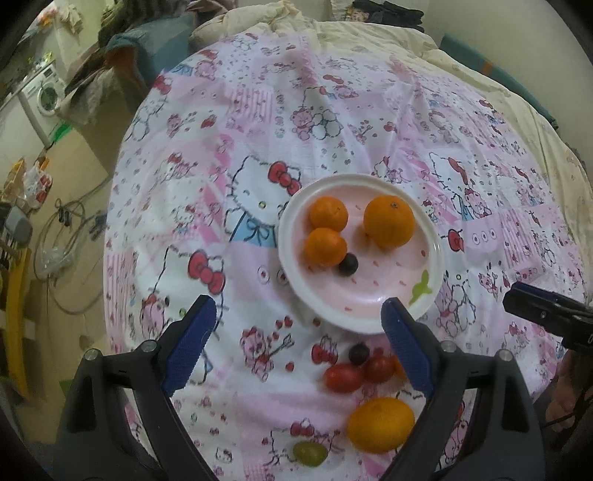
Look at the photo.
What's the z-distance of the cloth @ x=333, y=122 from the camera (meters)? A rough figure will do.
0.33
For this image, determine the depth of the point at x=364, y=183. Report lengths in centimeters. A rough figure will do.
29
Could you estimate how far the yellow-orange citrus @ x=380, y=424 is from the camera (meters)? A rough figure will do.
0.13
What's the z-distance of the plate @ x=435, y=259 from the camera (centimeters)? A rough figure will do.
24
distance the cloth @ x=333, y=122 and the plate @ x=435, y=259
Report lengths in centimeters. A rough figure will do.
25
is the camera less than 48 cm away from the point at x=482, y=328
Yes
